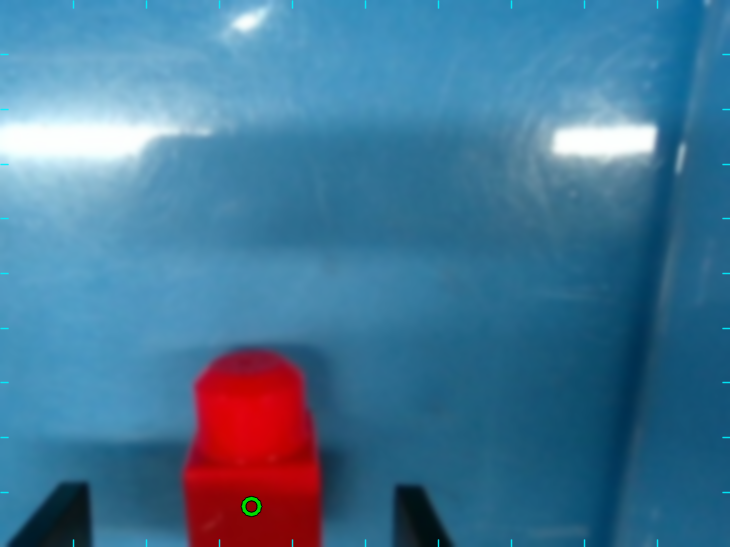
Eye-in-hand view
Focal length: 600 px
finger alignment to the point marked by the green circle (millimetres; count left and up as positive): -4, 18
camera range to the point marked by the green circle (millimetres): 136
